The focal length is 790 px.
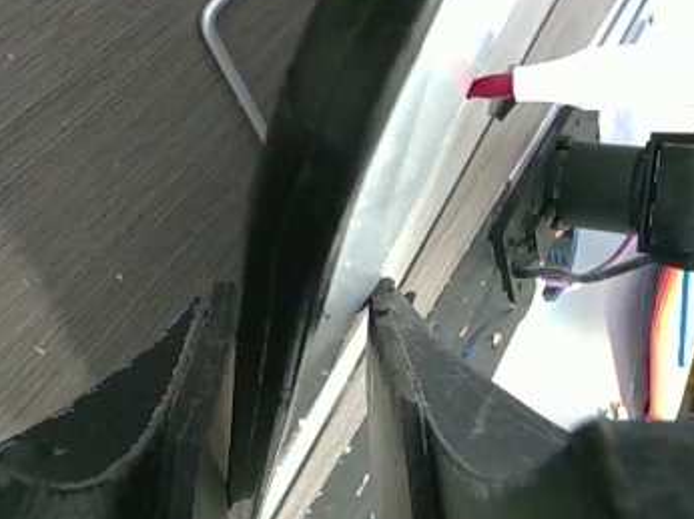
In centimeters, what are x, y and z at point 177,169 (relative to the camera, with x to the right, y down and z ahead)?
(-5.8, -3.1, 26.6)

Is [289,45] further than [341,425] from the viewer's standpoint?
No

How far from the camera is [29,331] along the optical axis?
0.226 m

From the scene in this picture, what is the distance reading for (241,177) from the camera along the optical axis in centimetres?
29.4

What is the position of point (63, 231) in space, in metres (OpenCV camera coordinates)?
(-0.084, -0.008, 0.230)

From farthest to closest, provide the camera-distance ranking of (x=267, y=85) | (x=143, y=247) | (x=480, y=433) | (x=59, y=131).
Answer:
(x=267, y=85)
(x=143, y=247)
(x=59, y=131)
(x=480, y=433)

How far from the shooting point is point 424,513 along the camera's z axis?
0.238ft

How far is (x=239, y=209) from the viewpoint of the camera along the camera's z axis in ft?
0.971

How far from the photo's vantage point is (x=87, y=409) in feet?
0.282

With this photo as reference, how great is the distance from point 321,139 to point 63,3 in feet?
0.554

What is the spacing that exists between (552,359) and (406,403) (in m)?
0.592

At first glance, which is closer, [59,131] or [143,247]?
[59,131]

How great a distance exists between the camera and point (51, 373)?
23.5 cm

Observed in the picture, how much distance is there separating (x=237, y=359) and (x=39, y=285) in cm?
14.2

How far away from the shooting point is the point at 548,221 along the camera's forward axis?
1.845 feet

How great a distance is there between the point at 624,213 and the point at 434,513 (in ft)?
1.648

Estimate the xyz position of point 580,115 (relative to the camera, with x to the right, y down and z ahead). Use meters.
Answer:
(0.177, -0.110, 0.598)

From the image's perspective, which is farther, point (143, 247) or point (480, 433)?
point (143, 247)

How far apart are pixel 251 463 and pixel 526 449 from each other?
0.058 meters

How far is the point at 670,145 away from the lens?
0.505 metres

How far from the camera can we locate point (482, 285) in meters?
0.509

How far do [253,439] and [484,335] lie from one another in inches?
16.47

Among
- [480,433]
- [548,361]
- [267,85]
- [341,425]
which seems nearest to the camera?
[480,433]
